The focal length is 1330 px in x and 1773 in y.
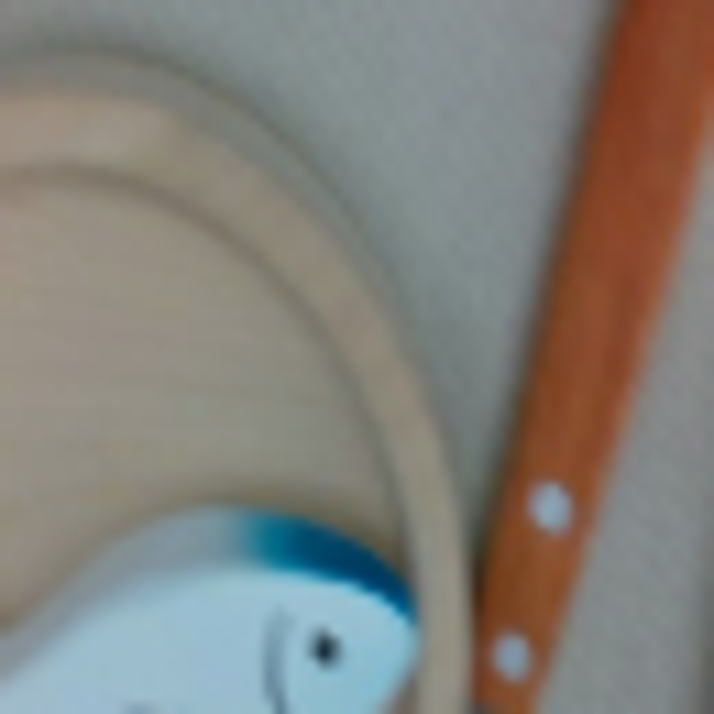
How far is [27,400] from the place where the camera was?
0.208 m

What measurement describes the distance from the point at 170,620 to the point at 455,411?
52 mm

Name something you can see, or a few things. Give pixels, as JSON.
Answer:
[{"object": "fork", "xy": [532, 565]}]

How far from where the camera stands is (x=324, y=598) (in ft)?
0.681

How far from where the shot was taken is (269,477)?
0.214m

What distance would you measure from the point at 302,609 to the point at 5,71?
0.247 feet

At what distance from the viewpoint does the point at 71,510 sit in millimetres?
212

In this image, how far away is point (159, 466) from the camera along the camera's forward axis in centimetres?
21.2

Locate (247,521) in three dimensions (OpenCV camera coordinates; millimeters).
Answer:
(-17, 19, 211)

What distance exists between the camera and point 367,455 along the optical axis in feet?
0.709

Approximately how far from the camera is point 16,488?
211mm

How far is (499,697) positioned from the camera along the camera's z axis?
0.224 m

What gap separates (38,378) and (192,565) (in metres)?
0.033

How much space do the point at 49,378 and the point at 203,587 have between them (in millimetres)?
35

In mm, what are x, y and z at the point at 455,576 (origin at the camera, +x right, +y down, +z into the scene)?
(16, 26, 211)
